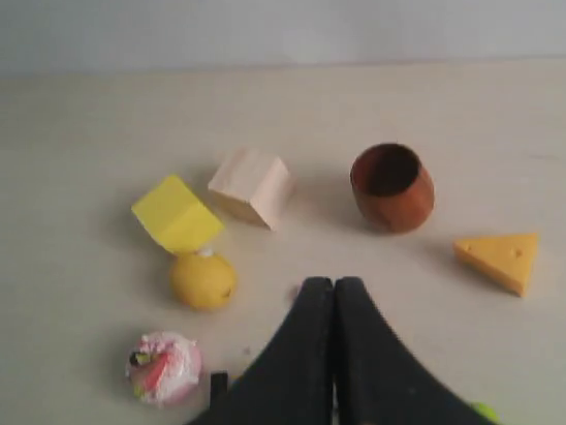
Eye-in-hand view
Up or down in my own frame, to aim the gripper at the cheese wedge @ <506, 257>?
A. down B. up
A
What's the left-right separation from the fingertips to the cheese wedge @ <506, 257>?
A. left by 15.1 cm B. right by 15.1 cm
B
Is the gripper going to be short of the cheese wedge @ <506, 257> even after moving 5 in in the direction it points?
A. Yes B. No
A
